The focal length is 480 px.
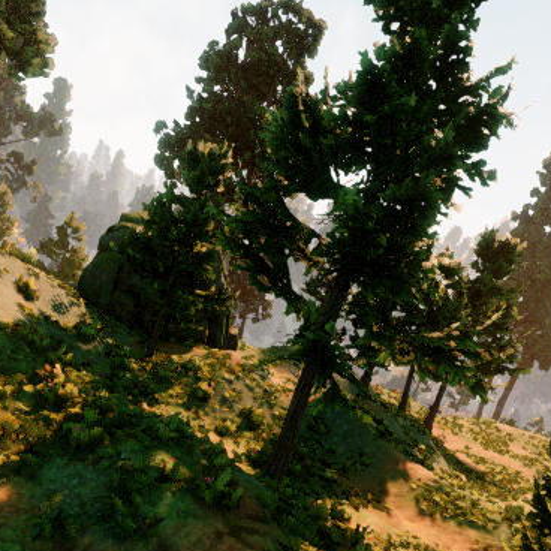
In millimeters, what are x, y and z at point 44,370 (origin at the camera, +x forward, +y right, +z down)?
(8367, -4224, 1752)

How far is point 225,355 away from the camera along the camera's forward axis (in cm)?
1471

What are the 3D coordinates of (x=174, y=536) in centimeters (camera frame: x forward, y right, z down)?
(550, -125, 323)

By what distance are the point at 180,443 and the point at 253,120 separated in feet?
81.6

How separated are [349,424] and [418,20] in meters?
9.88

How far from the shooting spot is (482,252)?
2679 cm

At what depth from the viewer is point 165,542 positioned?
5441 millimetres

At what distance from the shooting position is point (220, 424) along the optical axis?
1192 cm

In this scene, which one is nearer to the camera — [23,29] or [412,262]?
[412,262]

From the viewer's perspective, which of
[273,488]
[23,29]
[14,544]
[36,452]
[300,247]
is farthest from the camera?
[23,29]

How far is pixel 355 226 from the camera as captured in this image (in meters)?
7.62

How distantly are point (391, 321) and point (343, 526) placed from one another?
7.29 meters

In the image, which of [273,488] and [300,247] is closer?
[273,488]

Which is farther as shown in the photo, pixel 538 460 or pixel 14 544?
pixel 538 460

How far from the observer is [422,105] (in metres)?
8.43

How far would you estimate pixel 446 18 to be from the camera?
8545 millimetres

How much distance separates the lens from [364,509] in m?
10.1

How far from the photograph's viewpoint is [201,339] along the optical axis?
1602 centimetres

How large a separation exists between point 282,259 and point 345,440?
19.8ft

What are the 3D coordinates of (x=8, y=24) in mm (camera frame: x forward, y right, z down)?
(30105, -16146, -14818)

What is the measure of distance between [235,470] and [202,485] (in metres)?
1.41

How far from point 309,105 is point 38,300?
799 cm

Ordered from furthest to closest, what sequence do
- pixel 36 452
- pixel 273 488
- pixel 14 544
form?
pixel 273 488, pixel 36 452, pixel 14 544
